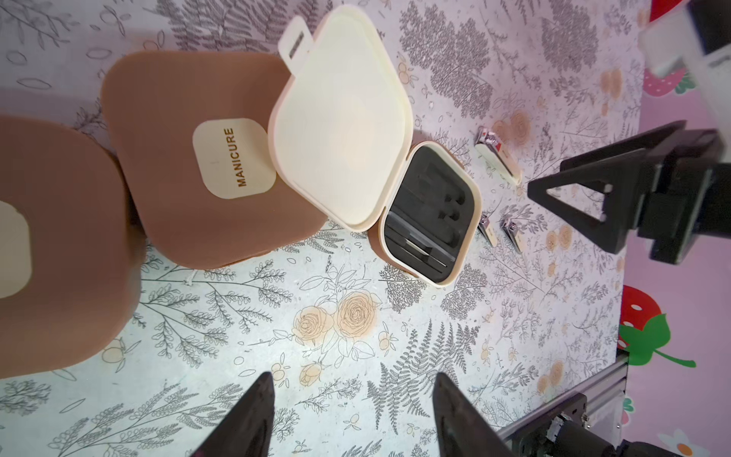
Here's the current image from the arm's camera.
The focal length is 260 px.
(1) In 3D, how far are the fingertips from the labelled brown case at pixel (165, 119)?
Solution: 0.145 m from the fingertips.
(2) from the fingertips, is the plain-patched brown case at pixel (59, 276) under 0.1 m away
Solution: No
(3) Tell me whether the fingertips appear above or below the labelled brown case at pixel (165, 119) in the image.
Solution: In the image, the fingertips are below the labelled brown case at pixel (165, 119).
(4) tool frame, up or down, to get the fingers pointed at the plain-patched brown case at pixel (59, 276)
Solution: Move the gripper up.
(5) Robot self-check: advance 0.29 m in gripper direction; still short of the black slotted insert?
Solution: No
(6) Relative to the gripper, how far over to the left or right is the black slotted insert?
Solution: Something like 0.067 m right.
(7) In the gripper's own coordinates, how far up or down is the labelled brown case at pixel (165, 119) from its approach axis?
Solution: Go 0.080 m up.
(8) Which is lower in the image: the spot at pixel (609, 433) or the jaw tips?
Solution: The spot at pixel (609, 433) is lower in the image.
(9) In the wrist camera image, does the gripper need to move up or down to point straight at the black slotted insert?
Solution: Up.
